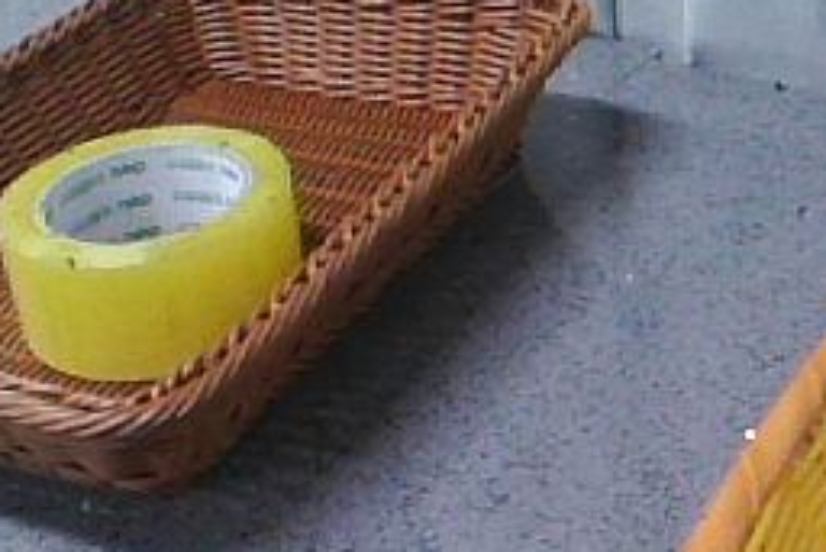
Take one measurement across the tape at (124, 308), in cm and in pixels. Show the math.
Actual size ≈ 10.6 cm
Edges: (10, 290), (293, 211)
Size in pixels = √((293 − 10)² + (290 − 211)²) = 294 px
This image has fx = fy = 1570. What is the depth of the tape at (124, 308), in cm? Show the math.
Depth = focal length × actual size / size in pixels = 1570 × 10.6 / 294 = 56.6 cm
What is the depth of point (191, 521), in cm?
52.5
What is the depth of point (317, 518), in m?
0.519
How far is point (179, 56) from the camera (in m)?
0.787
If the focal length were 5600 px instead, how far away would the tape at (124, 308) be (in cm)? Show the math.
Depth = focal length × actual size / size in pixels = 5600 × 10.6 / 294 = 201.9 cm
